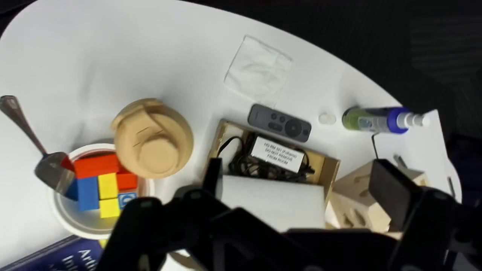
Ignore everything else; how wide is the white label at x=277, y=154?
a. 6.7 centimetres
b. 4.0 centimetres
b.
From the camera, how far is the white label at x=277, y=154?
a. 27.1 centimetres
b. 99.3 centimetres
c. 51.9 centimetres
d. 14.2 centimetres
c.
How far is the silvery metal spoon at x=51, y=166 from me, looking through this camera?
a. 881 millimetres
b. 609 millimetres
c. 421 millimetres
c.
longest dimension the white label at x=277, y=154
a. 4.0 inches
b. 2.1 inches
a.
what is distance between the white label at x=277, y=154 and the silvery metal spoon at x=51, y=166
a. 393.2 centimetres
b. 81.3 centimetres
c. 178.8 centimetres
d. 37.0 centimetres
d.
